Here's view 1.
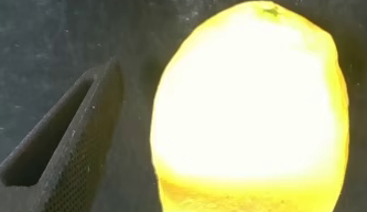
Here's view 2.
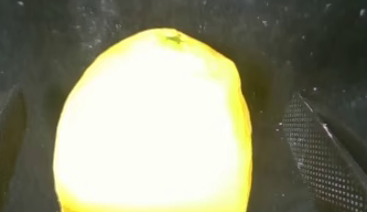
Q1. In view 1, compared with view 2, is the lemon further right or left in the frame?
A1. Right

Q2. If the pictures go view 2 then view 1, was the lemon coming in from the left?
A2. Yes

